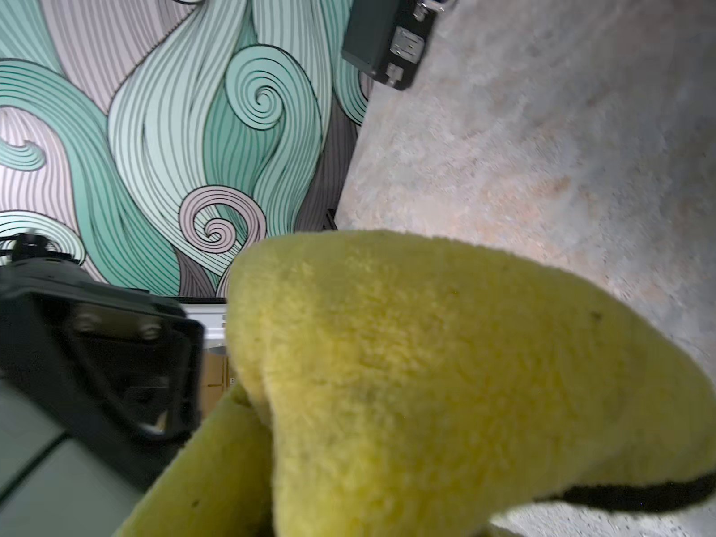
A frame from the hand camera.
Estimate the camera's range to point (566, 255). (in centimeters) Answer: 23.1 centimeters
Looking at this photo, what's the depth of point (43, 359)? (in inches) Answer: 3.6 inches
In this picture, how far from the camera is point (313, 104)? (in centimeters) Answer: 61.7 centimeters
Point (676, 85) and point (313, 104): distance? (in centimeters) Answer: 56.4 centimeters
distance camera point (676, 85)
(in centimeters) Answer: 17.9 centimeters
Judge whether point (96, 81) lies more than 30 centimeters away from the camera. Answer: yes
